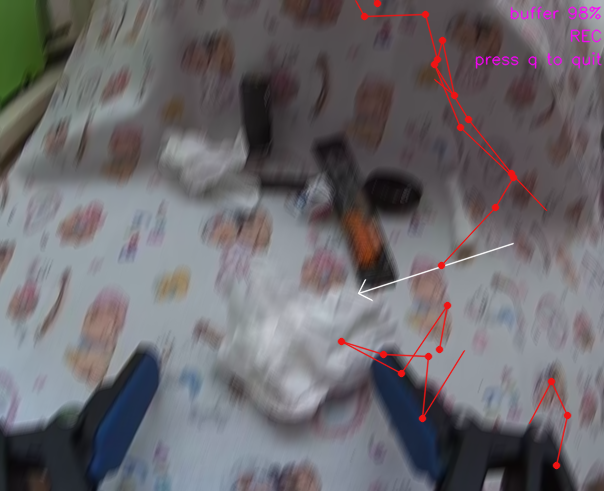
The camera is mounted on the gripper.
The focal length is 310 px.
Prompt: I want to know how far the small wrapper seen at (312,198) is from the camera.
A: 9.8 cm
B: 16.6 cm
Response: B: 16.6 cm

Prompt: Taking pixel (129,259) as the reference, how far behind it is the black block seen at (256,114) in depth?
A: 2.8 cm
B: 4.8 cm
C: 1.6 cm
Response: A: 2.8 cm

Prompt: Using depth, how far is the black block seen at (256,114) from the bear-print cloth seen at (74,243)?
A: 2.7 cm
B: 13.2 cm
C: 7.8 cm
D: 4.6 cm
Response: B: 13.2 cm

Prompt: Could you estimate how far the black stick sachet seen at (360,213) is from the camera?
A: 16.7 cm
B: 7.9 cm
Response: A: 16.7 cm

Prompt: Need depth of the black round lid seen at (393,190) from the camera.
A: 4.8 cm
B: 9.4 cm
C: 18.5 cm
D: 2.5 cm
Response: C: 18.5 cm

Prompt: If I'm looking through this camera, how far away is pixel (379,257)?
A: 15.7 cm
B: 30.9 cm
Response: A: 15.7 cm

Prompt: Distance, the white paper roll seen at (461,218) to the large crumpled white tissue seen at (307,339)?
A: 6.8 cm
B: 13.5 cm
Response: B: 13.5 cm

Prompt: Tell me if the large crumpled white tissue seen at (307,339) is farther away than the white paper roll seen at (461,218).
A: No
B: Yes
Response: A: No

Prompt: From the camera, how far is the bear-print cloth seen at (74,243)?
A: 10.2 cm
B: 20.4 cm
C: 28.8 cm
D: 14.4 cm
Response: D: 14.4 cm

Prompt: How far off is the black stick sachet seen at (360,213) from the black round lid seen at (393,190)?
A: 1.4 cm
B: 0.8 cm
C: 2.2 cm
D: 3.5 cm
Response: D: 3.5 cm

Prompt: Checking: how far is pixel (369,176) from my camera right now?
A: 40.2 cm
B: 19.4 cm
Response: B: 19.4 cm

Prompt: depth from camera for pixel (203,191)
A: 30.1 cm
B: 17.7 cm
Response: B: 17.7 cm

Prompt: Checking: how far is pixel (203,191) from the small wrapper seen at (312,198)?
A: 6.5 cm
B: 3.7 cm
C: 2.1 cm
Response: A: 6.5 cm

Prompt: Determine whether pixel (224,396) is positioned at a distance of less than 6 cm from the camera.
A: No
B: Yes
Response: A: No

